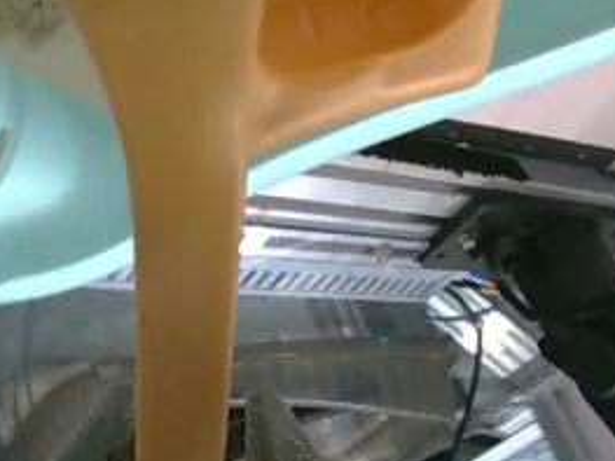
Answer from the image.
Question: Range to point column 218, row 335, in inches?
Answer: 3.5

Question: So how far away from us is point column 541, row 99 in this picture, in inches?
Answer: 20.1

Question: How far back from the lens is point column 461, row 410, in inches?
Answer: 29.2

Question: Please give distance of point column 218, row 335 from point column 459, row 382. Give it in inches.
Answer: 27.0

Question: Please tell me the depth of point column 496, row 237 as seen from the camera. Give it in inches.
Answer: 24.0

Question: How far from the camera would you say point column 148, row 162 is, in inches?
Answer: 3.2

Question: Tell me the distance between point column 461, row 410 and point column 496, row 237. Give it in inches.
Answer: 7.5

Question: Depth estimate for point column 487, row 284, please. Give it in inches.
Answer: 26.7

